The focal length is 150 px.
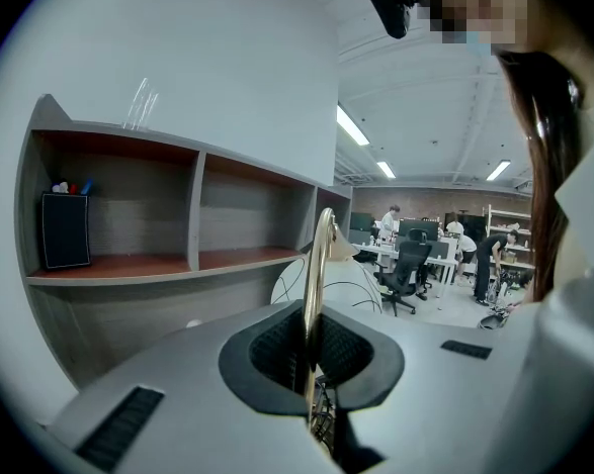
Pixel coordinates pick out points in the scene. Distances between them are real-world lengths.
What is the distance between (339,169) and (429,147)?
2.28 m

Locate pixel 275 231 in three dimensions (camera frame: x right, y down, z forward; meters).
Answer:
(-0.071, -0.017, 0.507)

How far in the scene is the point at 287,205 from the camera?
0.50 meters

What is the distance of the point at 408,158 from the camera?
274.0cm

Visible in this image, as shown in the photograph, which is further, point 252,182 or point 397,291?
point 397,291

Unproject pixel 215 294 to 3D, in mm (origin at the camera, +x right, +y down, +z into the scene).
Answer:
(-230, 163, 393)

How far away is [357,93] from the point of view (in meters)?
1.41

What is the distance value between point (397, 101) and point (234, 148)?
7.759 ft

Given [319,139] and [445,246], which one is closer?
[319,139]

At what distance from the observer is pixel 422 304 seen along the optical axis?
1806mm

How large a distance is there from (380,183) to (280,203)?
4.78 meters

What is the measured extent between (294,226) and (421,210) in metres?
4.78

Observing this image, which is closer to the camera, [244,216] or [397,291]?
[244,216]

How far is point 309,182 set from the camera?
399 millimetres

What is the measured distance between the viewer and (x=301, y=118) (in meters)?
0.50

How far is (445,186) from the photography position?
10.124ft

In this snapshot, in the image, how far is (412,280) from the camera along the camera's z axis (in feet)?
4.96

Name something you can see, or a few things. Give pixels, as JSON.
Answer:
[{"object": "lamp stem", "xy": [316, 265]}]
